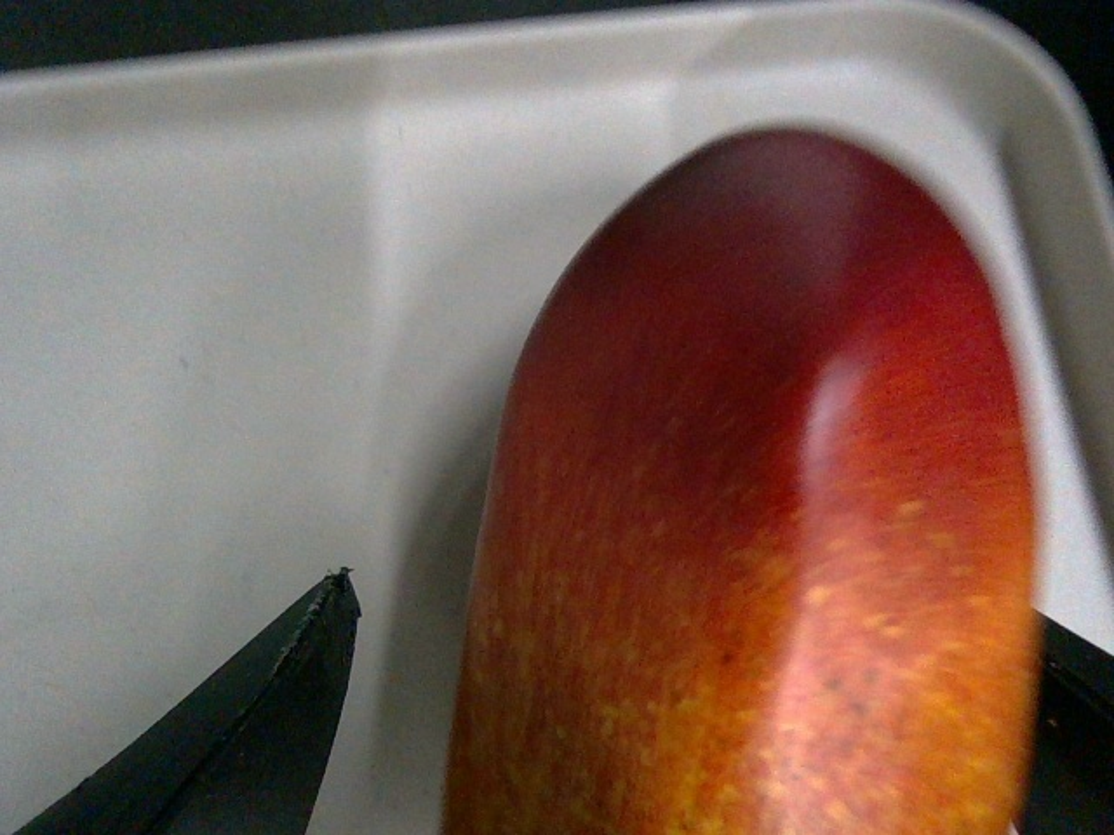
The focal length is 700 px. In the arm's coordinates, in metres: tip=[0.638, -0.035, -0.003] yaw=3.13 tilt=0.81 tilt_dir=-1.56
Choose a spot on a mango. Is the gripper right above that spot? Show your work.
Mango: at (751, 521)
Spot straight below the gripper: (634, 589)
Offset right in the picture ~ 0.008 m
Offset up in the picture ~ 0.002 m
Picture right, in the arm's axes = (cos(yaw), sin(yaw)) = (cos(3.13), sin(3.13)) = (-1.000, 0.012)
Picture up, in the arm's axes = (-sin(yaw), cos(yaw)) = (-0.012, -1.000)
Move = offset right * picture right + offset up * picture up = 0.008 * (-1.000, 0.012) + 0.002 * (-0.012, -1.000) = (-0.008, -0.002) m
New position = tip + move = (0.638, -0.035) + (-0.008, -0.002) = (0.630, -0.037) m
Distance to move = sqrt((-0.008)**2 + (-0.002)**2) = 0.008 m
Lined up (within 0.02 m)? 0.008 < 0.02, so yes
